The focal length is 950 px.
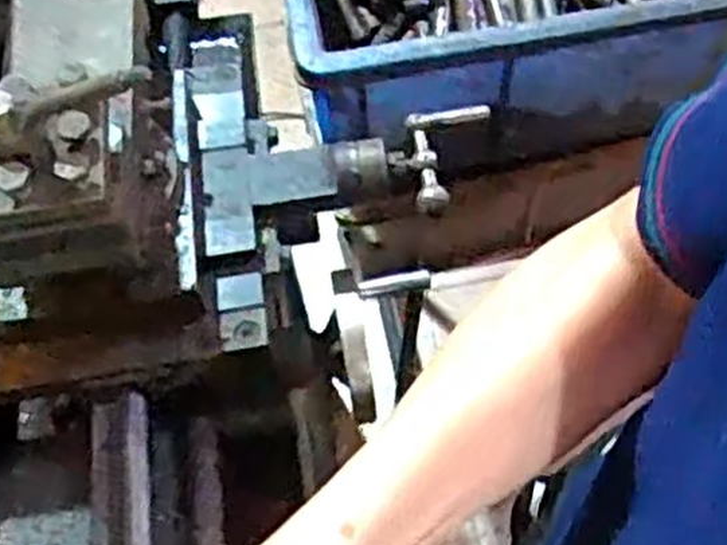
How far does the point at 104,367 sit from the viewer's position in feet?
1.779

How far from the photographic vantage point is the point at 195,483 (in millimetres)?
572

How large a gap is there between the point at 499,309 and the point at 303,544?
4.38 inches

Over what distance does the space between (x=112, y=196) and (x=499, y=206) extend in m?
0.469

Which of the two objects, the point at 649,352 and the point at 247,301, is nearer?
the point at 649,352

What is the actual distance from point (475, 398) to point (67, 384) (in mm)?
267

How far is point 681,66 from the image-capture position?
2.211 feet

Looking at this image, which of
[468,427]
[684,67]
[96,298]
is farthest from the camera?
[684,67]

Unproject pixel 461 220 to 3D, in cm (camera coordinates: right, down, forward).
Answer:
(9.1, -4.8, 86.6)

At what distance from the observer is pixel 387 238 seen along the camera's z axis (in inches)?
33.39

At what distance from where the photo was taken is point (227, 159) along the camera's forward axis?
1.903 feet

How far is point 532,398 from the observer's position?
0.365m

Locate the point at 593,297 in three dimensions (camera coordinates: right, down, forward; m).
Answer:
(0.088, 0.010, 0.360)

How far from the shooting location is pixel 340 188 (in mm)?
570

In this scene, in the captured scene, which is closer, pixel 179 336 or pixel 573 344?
pixel 573 344

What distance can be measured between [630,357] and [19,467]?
1.270 ft

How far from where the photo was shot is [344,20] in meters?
0.759

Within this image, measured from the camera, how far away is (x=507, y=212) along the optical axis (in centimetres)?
87.6

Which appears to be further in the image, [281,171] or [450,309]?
[450,309]

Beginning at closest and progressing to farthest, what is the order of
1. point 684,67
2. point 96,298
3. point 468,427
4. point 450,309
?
point 468,427 < point 96,298 < point 684,67 < point 450,309

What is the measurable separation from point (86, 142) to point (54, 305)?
0.379 ft

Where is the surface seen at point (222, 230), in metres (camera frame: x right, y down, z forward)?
(-0.078, -0.025, 0.557)

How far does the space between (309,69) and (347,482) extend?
1.074 ft
